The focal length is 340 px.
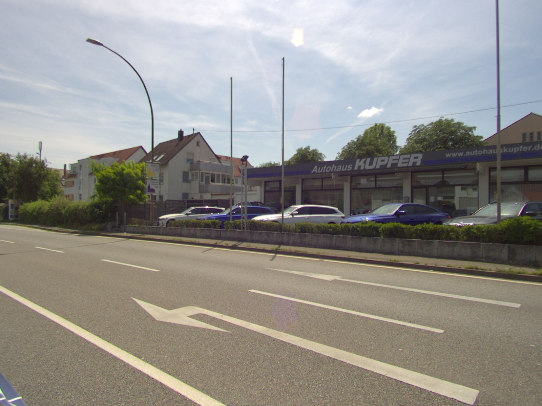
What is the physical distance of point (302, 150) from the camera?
5439cm

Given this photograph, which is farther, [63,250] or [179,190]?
[179,190]

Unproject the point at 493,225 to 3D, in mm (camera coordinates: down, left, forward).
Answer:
(543, -5466, 8592)

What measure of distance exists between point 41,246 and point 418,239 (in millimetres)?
14423

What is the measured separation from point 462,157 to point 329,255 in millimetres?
11880

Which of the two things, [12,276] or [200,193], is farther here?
[200,193]

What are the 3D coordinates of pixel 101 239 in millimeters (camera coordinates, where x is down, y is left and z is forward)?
(1848, 8960, 17485)

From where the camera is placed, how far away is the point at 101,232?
21.2 meters

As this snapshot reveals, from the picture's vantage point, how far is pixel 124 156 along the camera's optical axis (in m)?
62.6

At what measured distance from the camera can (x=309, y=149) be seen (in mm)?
54769

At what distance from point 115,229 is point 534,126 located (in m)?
50.3

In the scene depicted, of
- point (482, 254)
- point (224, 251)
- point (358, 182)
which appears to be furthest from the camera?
point (358, 182)

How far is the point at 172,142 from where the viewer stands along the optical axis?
4988 centimetres

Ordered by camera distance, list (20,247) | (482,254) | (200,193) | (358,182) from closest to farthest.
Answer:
(482,254)
(20,247)
(358,182)
(200,193)

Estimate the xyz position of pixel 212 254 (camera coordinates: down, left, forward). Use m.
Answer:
(1.63, 1.88, 10.86)

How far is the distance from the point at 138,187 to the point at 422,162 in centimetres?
1720

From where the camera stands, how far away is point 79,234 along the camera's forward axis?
66.8ft

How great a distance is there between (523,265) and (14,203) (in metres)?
55.1

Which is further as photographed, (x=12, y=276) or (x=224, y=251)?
(x=224, y=251)

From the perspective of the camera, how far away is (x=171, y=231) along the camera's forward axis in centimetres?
1674

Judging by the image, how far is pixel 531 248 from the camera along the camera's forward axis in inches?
309

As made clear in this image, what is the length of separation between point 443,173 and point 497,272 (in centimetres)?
1482

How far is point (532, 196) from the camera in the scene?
1790 cm
